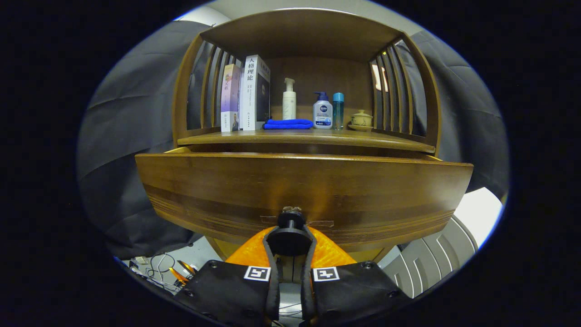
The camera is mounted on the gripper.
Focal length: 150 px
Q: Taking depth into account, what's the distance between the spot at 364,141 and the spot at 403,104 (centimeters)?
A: 24.8 centimeters
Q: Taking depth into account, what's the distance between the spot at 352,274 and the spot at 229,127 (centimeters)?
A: 42.1 centimeters
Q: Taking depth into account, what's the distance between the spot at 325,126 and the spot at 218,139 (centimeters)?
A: 31.8 centimeters
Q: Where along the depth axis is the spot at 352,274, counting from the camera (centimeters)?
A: 5.2 centimeters
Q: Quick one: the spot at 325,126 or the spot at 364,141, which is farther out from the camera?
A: the spot at 325,126
